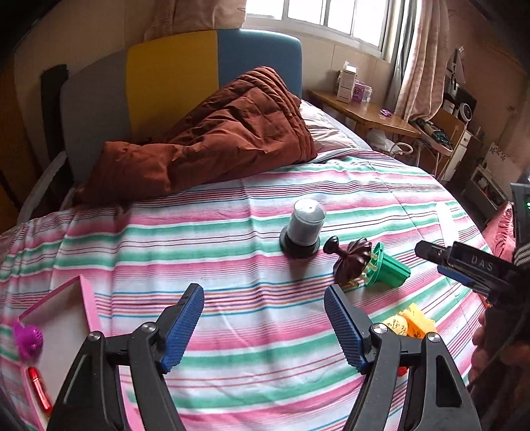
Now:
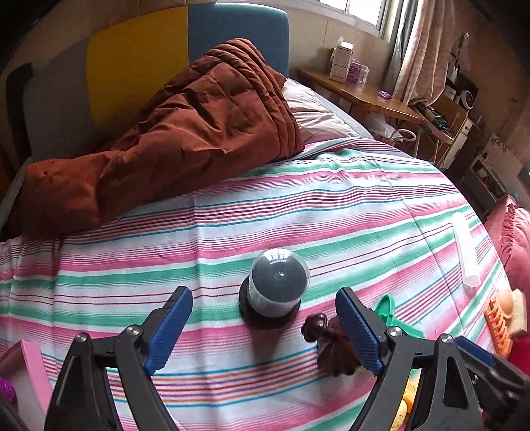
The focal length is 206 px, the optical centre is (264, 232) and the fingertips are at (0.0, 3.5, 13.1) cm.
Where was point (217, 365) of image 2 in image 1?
[265, 281]
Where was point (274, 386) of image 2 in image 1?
[306, 296]
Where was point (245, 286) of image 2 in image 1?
[284, 230]
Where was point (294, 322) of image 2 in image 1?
[317, 255]
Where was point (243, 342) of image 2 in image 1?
[283, 266]
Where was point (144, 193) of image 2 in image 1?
[206, 176]
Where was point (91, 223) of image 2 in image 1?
[163, 191]
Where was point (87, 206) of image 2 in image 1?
[162, 178]
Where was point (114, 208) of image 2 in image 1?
[181, 183]
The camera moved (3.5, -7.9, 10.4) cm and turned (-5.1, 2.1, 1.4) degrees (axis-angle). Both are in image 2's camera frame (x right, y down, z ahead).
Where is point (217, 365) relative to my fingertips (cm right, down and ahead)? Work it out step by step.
Same point in image 1: (265, 281)
Lens distortion: too large to triangulate
Estimated depth: about 15.0 cm
Right of the camera: about -4.1 cm
Down from the camera: about 11.7 cm
From the fingertips = (right, down, depth) - fingertips = (-4.1, 11.7, 15.0) - (0.0, 3.5, 13.1) = (-4.1, 8.2, 1.9) cm
Would closing now pinch that exact spot? no
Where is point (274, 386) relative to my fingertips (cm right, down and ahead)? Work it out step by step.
Same point in image 1: (306, 296)
Lens distortion: too large to triangulate
Estimated depth: about 14.3 cm
Right of the camera: about 0.9 cm
Down from the camera: about 13.4 cm
From the fingertips = (right, down, depth) - fingertips = (0.9, 13.4, 14.3) - (0.0, 3.5, 13.1) = (0.9, 9.9, 1.2) cm
Would closing now pinch that exact spot? no
